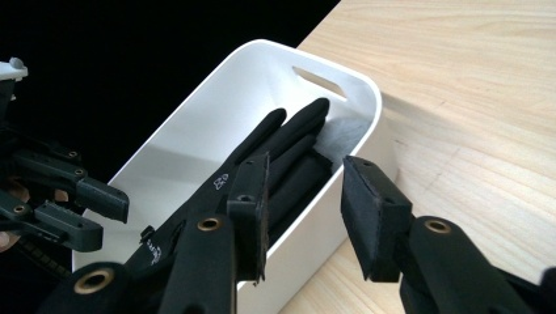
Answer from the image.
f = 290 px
[request] What's the camera's distance to point (329, 240)?
[reply] ~21.1 cm.
[request] Pick the farther one: point (481, 153) or point (85, 255).
[reply] Point (85, 255).
[request] What's the depth to the white bin at pixel (198, 124)?
[reply] ~31.8 cm.
[request] Find the distance between point (150, 155) and the camera.
[reply] ~30.7 cm.
[request] Point (266, 119) — depth?
[reply] ~23.4 cm.
[request] what depth is point (379, 80) at
[reply] ~31.0 cm.
[request] what's the real distance the white bin at pixel (198, 124) to point (150, 155)
[reply] ~6.1 cm.
[request] Where along the depth axis is point (485, 168), counting from the camera?
[reply] ~21.3 cm.
